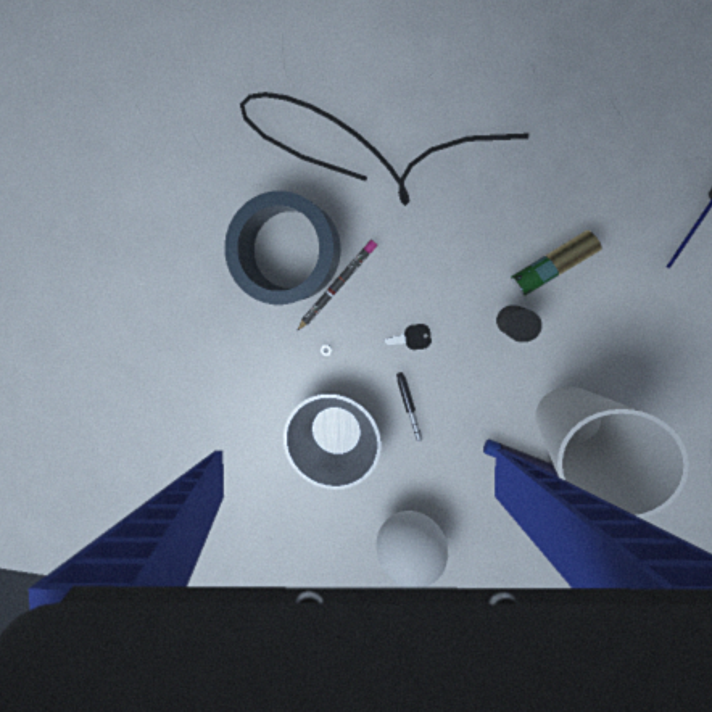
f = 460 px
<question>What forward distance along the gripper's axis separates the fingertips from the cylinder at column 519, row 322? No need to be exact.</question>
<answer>Approximately 22 centimeters.</answer>
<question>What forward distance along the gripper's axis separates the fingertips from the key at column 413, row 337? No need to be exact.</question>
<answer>Approximately 28 centimeters.</answer>
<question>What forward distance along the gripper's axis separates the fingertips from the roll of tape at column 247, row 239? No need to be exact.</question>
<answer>Approximately 28 centimeters.</answer>
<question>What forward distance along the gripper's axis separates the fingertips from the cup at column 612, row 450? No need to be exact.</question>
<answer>Approximately 22 centimeters.</answer>
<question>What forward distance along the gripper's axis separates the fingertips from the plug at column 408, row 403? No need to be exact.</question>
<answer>Approximately 28 centimeters.</answer>
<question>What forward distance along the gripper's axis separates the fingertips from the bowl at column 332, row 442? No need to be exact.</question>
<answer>Approximately 30 centimeters.</answer>
